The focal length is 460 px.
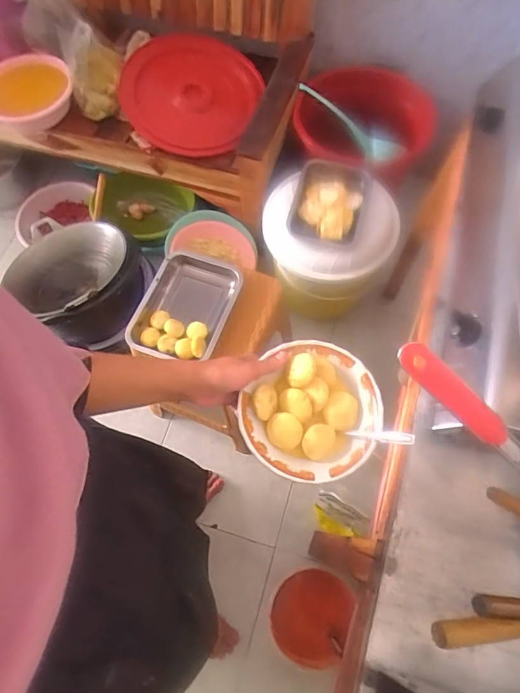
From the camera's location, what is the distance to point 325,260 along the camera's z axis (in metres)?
1.13

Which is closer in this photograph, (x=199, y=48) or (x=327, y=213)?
(x=327, y=213)

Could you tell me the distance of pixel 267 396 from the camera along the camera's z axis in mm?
550

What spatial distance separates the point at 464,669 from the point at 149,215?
4.719 ft

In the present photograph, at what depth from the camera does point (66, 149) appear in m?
1.36

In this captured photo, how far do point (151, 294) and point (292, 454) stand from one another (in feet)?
1.98

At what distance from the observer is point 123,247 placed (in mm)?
1292

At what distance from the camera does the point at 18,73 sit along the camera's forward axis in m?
1.25

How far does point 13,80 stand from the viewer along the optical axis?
1264 mm

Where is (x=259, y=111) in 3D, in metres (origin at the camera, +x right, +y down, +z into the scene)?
(-0.003, -0.680, 1.335)

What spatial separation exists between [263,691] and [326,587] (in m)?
0.32

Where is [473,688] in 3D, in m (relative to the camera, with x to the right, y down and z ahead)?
(0.243, 0.388, 0.523)

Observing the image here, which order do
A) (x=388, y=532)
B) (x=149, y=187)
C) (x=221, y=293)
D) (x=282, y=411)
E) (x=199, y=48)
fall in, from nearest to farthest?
(x=282, y=411) < (x=388, y=532) < (x=221, y=293) < (x=199, y=48) < (x=149, y=187)

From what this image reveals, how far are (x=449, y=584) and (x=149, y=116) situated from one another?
1345mm

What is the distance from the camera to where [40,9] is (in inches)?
46.43

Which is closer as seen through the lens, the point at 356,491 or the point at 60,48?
the point at 356,491

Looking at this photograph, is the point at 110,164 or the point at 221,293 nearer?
the point at 221,293

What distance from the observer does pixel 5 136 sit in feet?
4.38

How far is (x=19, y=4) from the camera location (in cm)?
119.5

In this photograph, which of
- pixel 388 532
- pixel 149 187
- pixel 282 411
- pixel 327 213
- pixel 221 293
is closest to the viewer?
pixel 282 411

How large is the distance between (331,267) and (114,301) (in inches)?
22.99

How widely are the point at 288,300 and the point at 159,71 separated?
0.73m

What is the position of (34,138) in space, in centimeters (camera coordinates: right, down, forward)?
(-65.6, -60.4, 133.8)
